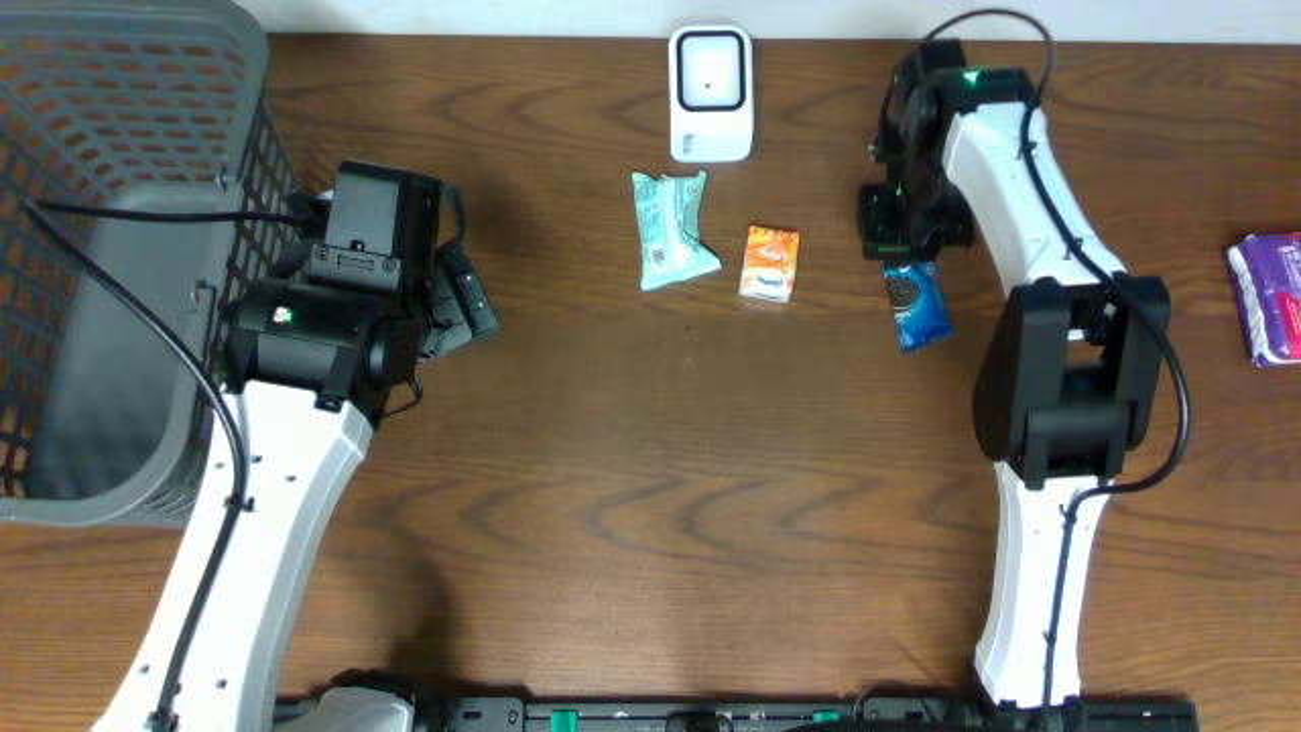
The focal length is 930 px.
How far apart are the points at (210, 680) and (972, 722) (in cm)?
54.5
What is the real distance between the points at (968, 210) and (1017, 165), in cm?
23.6
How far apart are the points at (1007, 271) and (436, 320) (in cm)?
37.8
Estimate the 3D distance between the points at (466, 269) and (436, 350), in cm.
6.0
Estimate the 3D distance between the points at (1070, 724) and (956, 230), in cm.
42.5
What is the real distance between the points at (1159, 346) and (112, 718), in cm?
57.8
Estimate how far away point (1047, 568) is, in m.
0.63
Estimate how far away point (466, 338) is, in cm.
64.1
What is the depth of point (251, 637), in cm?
40.6
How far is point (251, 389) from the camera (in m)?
0.44
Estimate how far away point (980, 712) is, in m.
0.70
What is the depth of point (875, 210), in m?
0.86
